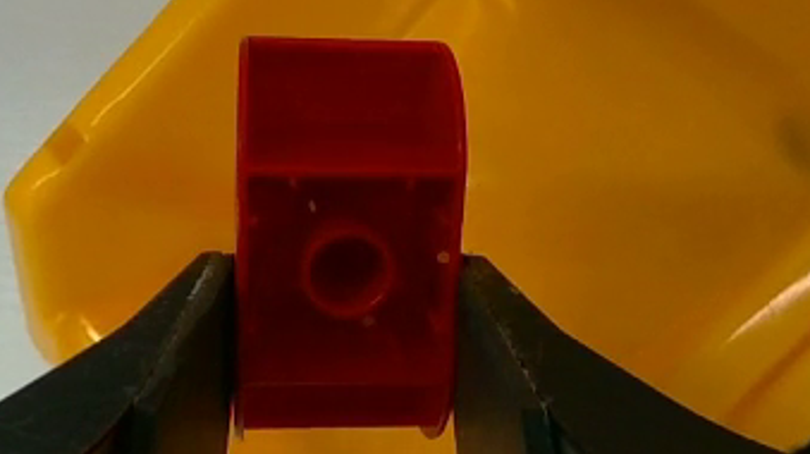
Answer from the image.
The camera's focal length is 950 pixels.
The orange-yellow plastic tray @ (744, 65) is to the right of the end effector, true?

Yes.

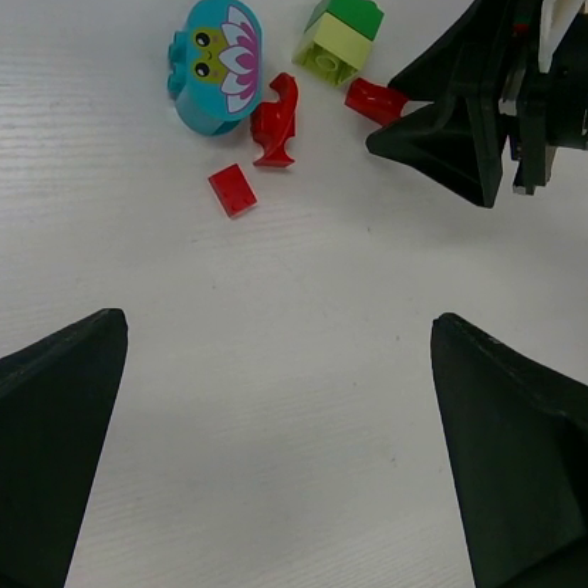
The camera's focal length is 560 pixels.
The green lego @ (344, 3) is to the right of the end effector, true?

Yes.

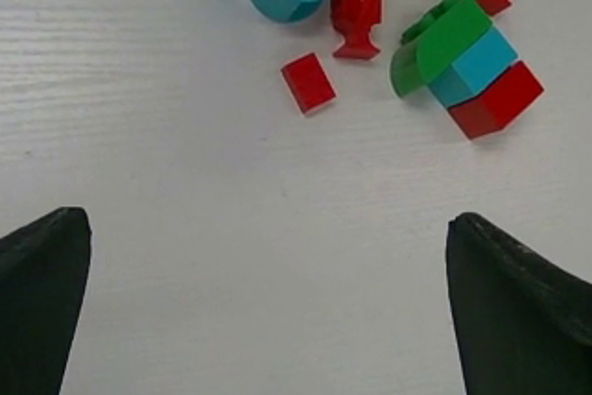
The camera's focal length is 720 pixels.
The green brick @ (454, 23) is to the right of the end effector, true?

Yes.

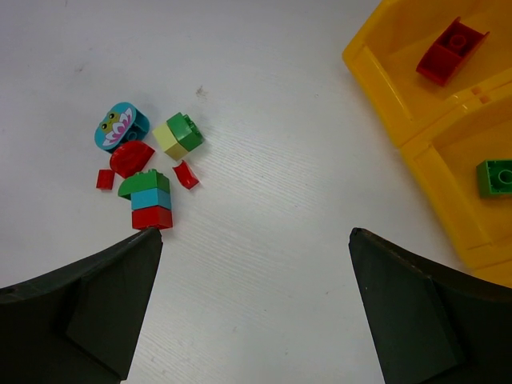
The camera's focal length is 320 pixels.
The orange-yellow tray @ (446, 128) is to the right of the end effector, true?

Yes.

